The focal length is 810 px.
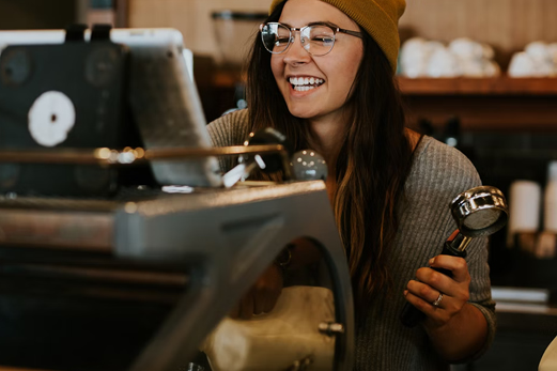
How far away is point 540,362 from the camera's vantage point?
3.40 feet

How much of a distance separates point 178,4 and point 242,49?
47cm

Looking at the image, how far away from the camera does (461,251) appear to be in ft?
4.04

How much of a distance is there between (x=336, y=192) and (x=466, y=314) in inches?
13.7

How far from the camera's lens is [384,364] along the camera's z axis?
4.69ft

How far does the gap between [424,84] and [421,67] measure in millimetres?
70

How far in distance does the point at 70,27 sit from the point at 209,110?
2.05 m

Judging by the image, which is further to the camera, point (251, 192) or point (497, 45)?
point (497, 45)

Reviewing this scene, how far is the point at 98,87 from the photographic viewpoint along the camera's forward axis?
87cm

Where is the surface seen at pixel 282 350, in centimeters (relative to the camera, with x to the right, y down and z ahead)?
(0, 17, 86)

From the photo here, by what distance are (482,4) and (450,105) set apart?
38cm

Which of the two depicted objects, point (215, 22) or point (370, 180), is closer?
point (370, 180)

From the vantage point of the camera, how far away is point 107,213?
68 cm

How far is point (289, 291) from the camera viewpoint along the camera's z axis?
88 centimetres

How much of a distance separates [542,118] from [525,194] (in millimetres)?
345

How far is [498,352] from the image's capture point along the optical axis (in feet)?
8.03

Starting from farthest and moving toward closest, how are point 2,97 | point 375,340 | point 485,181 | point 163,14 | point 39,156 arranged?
point 163,14
point 485,181
point 375,340
point 2,97
point 39,156

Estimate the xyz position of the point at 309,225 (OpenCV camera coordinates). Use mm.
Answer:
(34, 43, 887)

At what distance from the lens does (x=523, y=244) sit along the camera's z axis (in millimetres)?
2449

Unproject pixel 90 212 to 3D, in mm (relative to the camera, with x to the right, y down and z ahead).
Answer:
(-156, 22, 688)

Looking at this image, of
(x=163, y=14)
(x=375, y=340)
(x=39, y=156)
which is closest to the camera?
(x=39, y=156)

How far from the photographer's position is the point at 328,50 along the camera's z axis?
1554mm

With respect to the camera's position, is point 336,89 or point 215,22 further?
point 215,22
